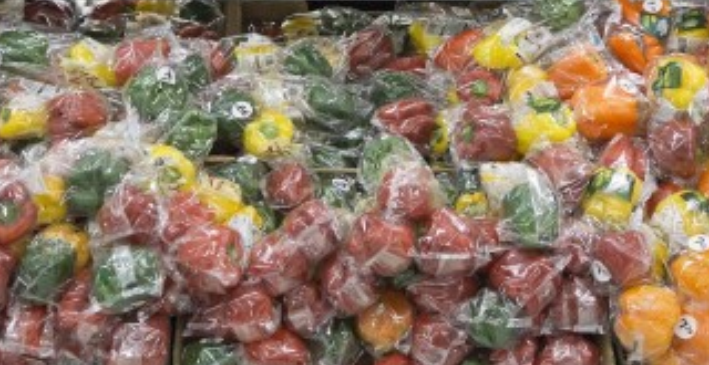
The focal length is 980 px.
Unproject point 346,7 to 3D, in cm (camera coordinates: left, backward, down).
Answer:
(2, -276, -50)

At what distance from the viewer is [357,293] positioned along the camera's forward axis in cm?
178

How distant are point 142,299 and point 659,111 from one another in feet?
3.46

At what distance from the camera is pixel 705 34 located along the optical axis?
2.15 m

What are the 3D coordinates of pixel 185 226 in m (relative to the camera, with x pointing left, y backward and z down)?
(0.30, -1.77, 0.08)

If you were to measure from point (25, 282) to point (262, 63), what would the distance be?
2.43ft

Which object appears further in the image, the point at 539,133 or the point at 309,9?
the point at 309,9

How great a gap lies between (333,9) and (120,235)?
1092 mm

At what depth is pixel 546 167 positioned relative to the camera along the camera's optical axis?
1.87 m

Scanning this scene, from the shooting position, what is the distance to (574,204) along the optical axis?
1.84 meters

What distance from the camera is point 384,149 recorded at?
6.26 feet

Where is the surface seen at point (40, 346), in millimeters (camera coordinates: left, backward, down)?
(569, -1818, 297)

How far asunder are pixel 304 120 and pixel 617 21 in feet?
2.44

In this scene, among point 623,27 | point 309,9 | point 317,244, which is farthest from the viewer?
point 309,9

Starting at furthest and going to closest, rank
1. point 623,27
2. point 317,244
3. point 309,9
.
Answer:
point 309,9 > point 623,27 > point 317,244

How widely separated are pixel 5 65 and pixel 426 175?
1.04m

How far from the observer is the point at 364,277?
5.84ft

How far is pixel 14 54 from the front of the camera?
2.23 m

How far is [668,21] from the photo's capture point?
219 centimetres

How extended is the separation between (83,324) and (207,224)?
0.29 metres

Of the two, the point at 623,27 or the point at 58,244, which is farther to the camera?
the point at 623,27

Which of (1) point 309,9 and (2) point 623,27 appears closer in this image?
(2) point 623,27

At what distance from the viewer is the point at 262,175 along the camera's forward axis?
197 cm
